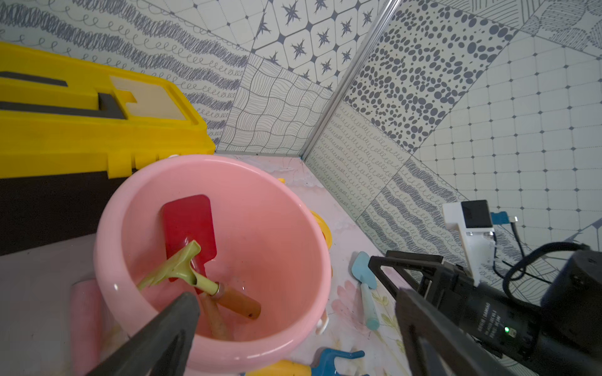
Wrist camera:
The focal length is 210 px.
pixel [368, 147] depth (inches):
30
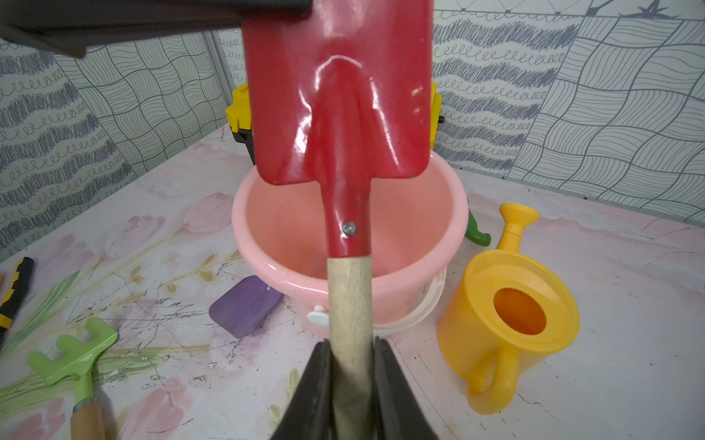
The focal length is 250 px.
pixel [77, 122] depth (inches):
20
